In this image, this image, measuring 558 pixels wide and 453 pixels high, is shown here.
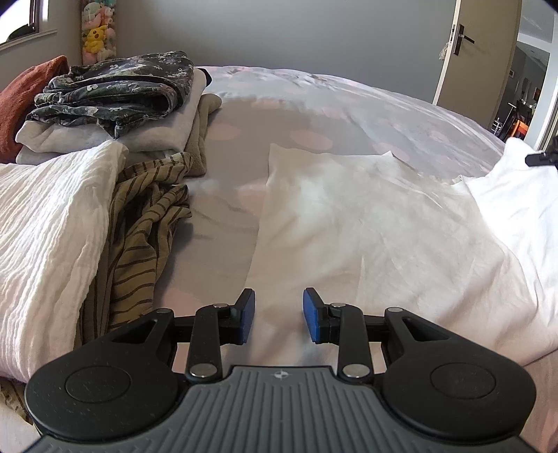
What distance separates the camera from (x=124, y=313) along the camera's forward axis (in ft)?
0.479

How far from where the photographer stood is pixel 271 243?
240mm

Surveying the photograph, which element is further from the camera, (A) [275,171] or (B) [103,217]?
(A) [275,171]

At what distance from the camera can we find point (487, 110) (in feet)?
4.920

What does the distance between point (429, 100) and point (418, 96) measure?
104mm

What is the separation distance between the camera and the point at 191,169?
0.291 metres

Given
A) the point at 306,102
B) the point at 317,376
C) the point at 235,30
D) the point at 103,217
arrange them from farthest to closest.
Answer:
the point at 235,30
the point at 306,102
the point at 103,217
the point at 317,376

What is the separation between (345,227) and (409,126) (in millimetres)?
495

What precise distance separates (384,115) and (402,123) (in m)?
0.059

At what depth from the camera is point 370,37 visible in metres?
1.314

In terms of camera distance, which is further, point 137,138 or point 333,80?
point 333,80

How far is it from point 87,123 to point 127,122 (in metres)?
0.061

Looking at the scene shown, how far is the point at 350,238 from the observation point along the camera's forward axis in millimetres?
250

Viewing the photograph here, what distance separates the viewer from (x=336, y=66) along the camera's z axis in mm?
1485

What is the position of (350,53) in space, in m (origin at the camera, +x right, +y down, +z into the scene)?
(0.483, -1.225, 1.416)

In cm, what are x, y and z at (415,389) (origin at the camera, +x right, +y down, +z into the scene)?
(3.3, 3.8, 4.8)

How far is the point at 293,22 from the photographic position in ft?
4.218

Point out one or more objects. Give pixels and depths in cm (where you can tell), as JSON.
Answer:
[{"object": "open door", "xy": [481, 45]}, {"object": "crumpled olive striped garment", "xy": [146, 227], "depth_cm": 17.5}, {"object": "rust pillow", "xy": [21, 98]}, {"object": "white garment", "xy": [366, 227], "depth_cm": 26.5}, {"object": "bed", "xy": [314, 114], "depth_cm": 51.3}, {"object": "white crinkled cloth", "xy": [45, 227]}]
